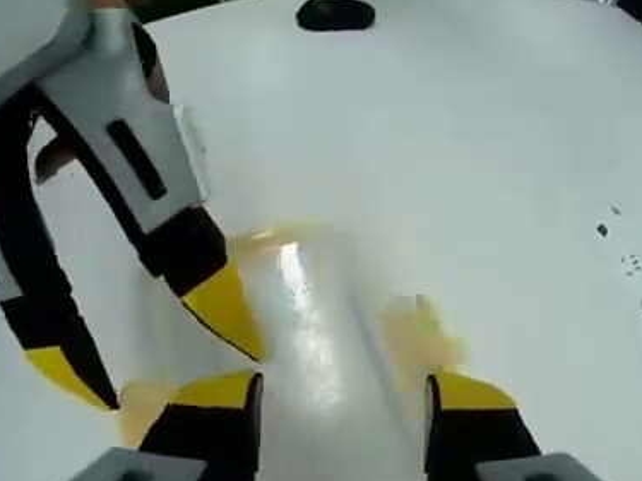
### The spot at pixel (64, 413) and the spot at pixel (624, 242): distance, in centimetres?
47.9

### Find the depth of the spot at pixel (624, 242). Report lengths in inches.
9.4

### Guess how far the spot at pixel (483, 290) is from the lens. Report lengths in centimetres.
23.3

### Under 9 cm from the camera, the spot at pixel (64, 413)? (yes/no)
No.

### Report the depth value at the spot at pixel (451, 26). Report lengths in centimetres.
40.4

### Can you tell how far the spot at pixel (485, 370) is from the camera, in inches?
8.1

